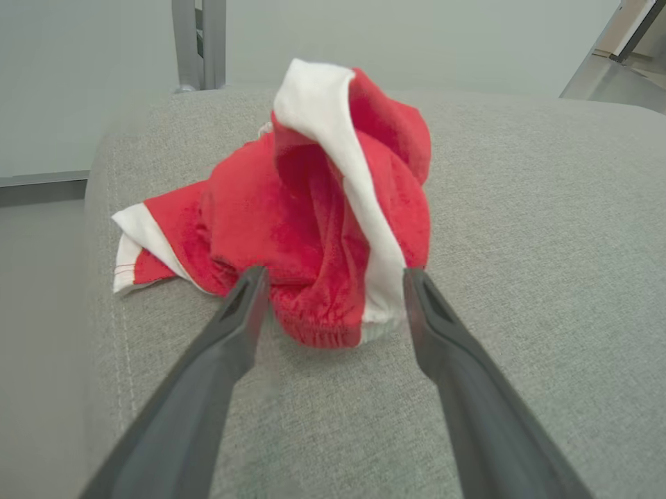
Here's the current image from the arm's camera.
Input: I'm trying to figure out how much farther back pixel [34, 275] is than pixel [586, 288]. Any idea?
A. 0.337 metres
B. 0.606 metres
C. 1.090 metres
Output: A
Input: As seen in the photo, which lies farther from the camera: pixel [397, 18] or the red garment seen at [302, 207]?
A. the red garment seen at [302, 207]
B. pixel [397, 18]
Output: B
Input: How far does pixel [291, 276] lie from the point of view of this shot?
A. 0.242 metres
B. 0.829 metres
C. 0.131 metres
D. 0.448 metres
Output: C
